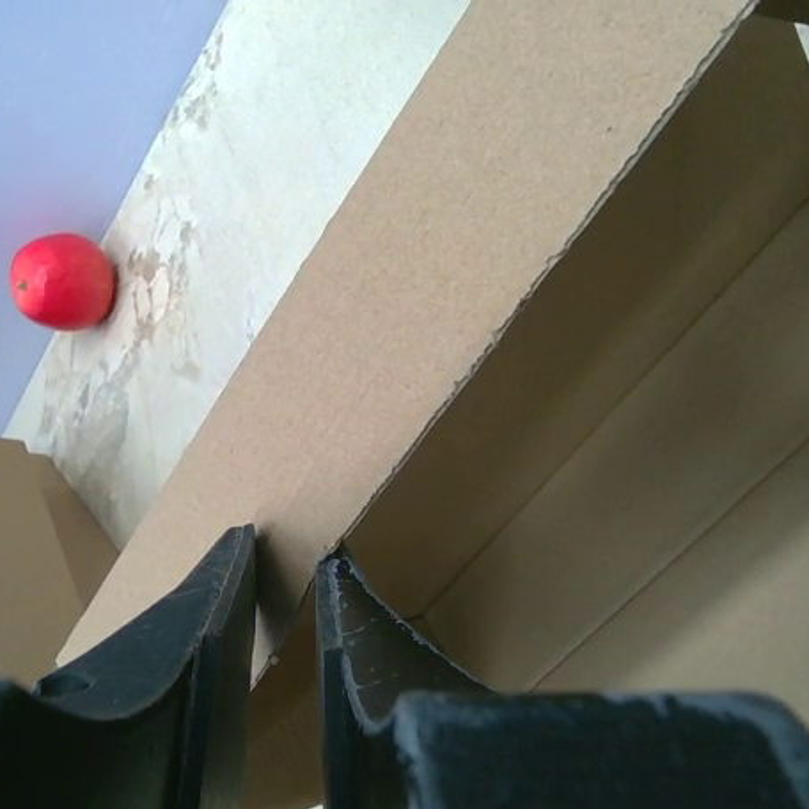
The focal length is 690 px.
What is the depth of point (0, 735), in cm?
3.5
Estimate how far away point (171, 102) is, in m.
0.547
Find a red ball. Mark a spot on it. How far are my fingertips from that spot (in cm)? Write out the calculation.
Where the fingertips would meet: at (287, 546), depth ≈ 14.8 cm
Red ball: at (62, 279), depth ≈ 52.3 cm
Forward = object depth - fingertip depth = 52.3 - 14.8 = 37.5 cm
Right of the fingertips ≈ -19.1 cm
Down from the fingertips ≈ -14.0 cm
Distance = sqrt(forward^2 + right^2 + down^2) = sqrt(37.5^2 + (-19.1)^2 + (-14.0)^2) = 44.4 cm
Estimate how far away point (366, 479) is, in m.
0.124
